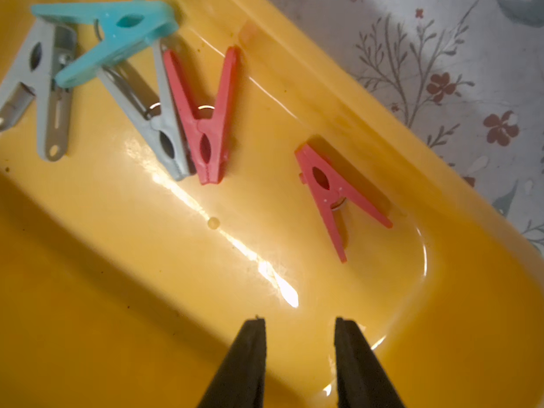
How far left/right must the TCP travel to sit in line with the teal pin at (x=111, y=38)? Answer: left 7.8 cm
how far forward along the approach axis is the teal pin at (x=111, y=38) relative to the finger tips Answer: 6.6 cm
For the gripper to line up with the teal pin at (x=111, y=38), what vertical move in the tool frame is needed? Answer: up 8.0 cm
